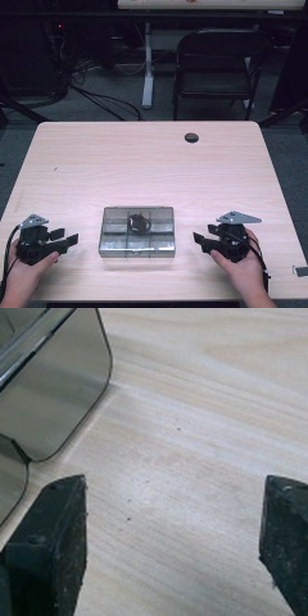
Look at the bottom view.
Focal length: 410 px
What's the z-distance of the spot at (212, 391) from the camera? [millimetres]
174 mm
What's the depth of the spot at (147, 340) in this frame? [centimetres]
19.9 cm
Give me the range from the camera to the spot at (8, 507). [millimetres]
154 mm
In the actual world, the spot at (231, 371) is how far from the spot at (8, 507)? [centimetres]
10.8 cm
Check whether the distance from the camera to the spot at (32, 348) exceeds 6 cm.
yes
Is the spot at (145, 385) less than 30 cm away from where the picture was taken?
yes
